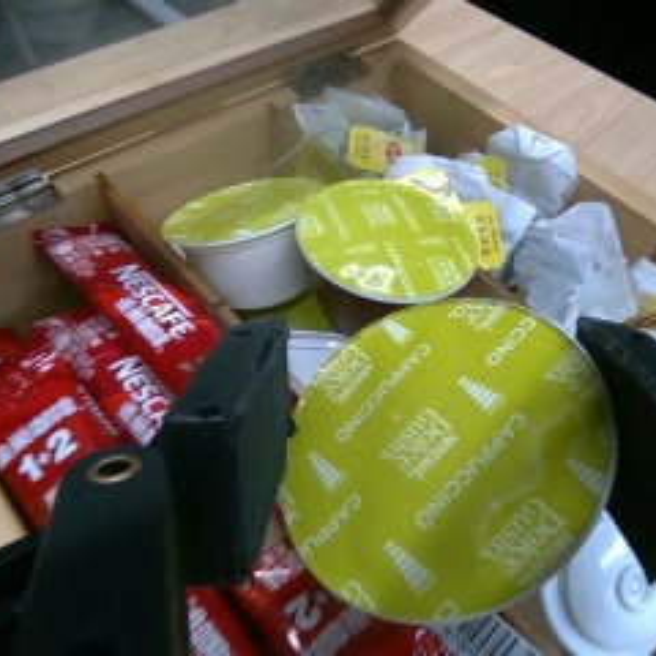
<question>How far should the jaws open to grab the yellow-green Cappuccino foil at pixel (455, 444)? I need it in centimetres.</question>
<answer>4.5</answer>
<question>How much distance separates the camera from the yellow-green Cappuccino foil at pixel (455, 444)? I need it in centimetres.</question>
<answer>8.1</answer>
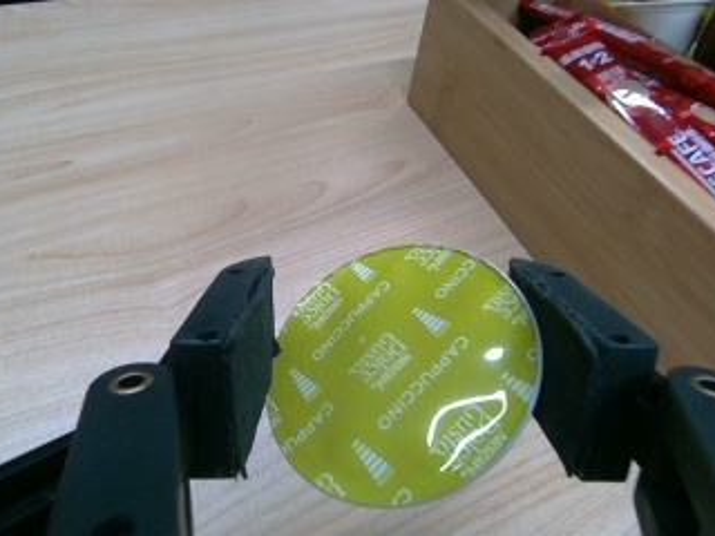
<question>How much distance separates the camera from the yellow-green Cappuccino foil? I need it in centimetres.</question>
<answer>8.1</answer>
